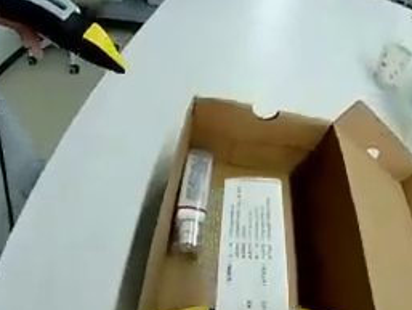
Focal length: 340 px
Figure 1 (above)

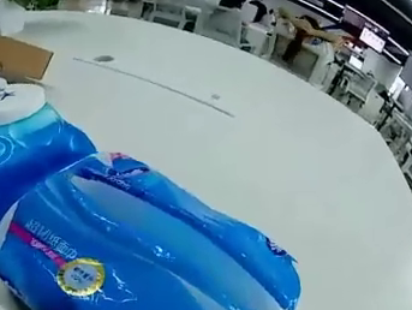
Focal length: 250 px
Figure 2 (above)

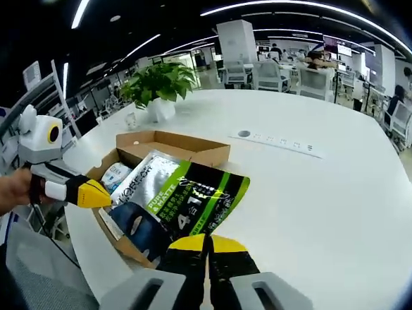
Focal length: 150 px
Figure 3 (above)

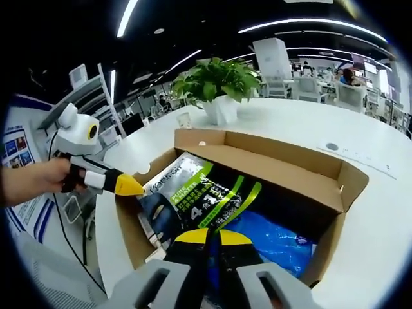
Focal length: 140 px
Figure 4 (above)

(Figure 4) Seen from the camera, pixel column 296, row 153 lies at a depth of 227mm.
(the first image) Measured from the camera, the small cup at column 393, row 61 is 620mm away.
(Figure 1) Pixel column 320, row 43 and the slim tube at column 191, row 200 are 589mm apart.
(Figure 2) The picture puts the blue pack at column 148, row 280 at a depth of 78mm.
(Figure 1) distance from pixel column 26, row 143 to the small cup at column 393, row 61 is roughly 684mm
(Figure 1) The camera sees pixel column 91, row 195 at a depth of 346mm.
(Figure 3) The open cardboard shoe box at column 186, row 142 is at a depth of 421mm.
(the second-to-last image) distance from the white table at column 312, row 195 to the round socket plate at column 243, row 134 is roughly 290mm
